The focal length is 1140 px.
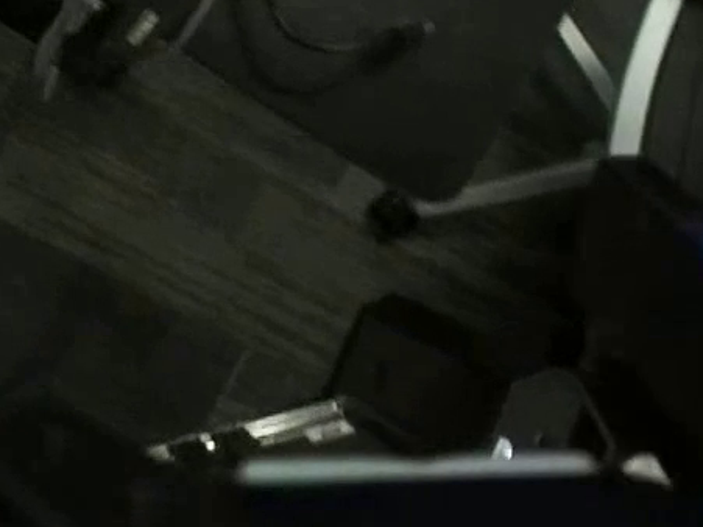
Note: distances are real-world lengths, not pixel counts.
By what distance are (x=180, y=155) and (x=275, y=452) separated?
48.5cm

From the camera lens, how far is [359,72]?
0.60m

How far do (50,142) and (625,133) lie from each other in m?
0.79

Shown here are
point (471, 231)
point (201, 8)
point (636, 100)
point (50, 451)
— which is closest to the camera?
point (50, 451)

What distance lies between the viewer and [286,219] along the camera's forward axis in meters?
1.82

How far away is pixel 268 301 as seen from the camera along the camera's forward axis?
1831 millimetres

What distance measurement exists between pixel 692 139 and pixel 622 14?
438 millimetres

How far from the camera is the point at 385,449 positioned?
5.111 ft

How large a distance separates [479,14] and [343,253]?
4.120 ft

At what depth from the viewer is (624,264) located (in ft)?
0.53

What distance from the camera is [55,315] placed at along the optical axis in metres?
1.71

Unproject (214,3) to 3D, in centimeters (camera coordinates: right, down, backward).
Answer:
(-6.7, -12.9, -55.9)

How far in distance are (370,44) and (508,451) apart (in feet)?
3.03

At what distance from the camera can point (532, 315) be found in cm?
199.1

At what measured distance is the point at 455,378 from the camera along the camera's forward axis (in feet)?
5.09

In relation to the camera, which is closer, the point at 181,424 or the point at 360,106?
the point at 360,106

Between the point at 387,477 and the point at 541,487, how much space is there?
1.2cm

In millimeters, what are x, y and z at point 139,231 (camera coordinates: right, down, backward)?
(-323, -47, -1737)

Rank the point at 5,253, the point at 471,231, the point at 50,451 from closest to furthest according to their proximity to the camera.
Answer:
the point at 50,451 < the point at 5,253 < the point at 471,231

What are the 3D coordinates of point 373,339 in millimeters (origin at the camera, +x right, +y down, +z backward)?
(27, 112, -1790)

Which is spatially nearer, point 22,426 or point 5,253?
point 22,426

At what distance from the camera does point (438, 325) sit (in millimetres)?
1781

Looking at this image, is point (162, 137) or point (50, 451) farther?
point (162, 137)
